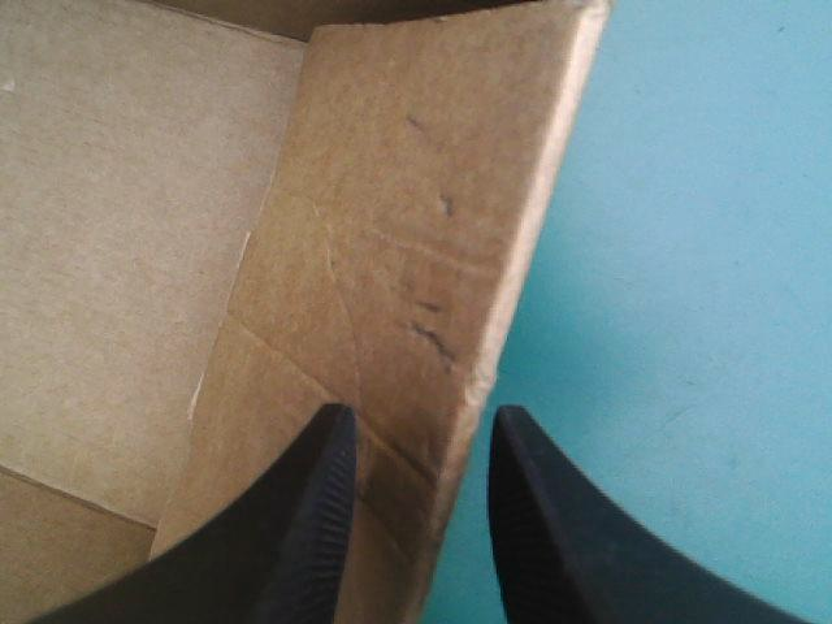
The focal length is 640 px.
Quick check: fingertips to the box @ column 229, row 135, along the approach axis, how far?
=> ~12.1 centimeters
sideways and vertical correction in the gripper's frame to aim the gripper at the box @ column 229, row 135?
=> left: 6.5 centimeters and up: 4.2 centimeters
